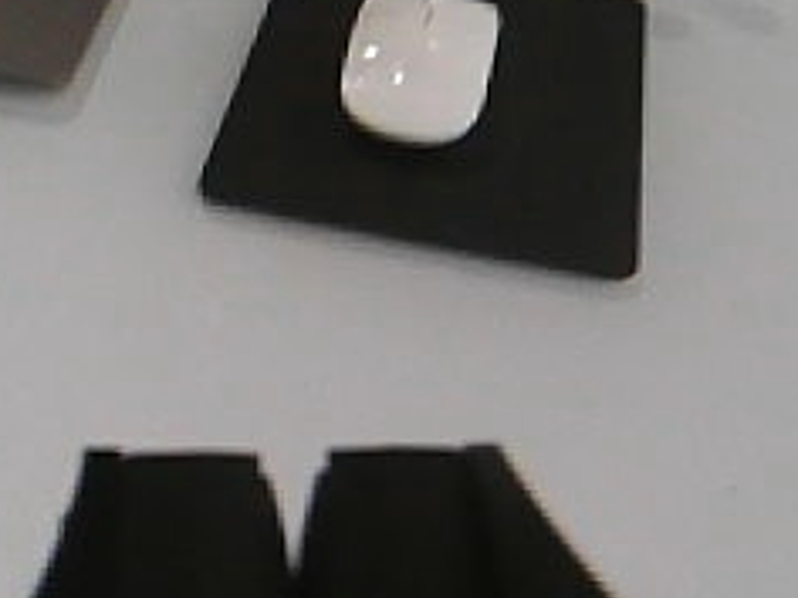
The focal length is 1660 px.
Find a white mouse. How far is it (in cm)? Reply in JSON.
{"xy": [424, 38], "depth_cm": 66.9}
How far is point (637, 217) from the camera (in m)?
0.626
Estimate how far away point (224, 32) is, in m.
0.709
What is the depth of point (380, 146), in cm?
64.7
